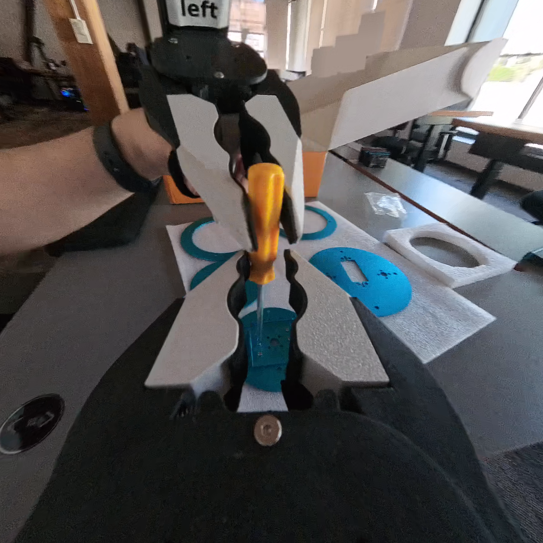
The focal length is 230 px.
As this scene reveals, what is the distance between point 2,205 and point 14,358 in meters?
0.139

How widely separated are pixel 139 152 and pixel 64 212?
0.108m

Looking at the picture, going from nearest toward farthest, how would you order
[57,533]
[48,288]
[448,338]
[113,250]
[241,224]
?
[57,533] → [241,224] → [448,338] → [48,288] → [113,250]

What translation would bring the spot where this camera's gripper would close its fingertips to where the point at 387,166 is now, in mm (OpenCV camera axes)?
(341, -294, 512)

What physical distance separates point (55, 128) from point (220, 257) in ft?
19.112

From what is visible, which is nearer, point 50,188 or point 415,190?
point 50,188

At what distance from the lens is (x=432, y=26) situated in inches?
123.02

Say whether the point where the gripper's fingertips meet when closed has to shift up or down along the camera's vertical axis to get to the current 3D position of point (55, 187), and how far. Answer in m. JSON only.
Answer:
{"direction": "up", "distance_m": 0.066}

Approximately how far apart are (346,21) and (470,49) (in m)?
6.880

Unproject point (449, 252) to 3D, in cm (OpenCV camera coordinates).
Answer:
(25.9, -2.8, 33.1)

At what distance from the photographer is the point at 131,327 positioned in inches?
8.30

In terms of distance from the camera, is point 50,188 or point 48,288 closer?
point 50,188

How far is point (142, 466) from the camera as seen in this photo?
0.045m

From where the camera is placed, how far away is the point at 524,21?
252.5 centimetres

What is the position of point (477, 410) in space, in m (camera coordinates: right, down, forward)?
(0.153, 0.103, 0.169)

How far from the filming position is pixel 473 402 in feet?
0.567

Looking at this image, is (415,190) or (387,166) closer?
(415,190)

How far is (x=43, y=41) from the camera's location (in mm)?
4661

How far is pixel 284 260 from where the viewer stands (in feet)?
0.958

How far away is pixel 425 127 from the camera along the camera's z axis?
6.883 ft

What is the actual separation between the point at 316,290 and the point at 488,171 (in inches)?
73.37

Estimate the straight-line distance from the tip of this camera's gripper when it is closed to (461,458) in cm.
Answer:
12.4

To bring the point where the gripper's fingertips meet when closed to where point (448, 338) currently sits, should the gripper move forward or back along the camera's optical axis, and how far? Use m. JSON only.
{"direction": "forward", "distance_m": 0.060}

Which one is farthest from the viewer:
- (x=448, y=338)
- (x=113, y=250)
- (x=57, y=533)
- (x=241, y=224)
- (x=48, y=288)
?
(x=113, y=250)

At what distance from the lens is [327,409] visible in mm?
57

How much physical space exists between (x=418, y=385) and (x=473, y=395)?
0.176 meters

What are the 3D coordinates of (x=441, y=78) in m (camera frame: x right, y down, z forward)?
(0.286, -0.325, 0.384)
